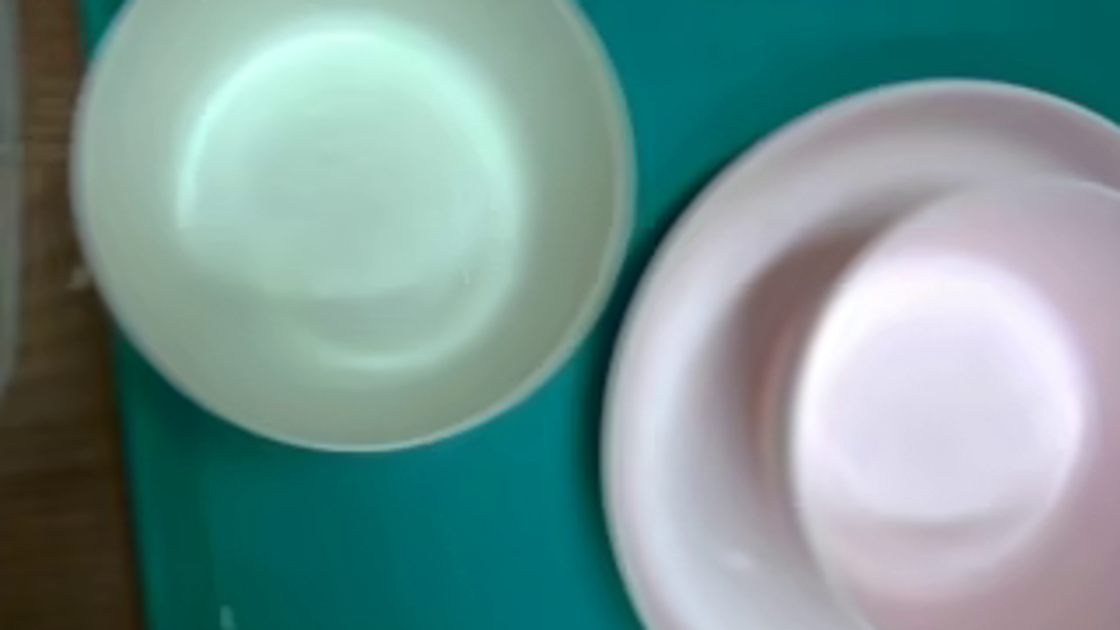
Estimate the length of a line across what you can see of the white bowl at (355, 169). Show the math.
Real size ≈ 12.2 cm
Opposite edges: (71, 171), (631, 171)
Size in pixels = 631 - 71 = 560 px
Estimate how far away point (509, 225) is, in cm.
29.3
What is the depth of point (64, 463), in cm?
29.1
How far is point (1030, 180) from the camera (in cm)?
29.8
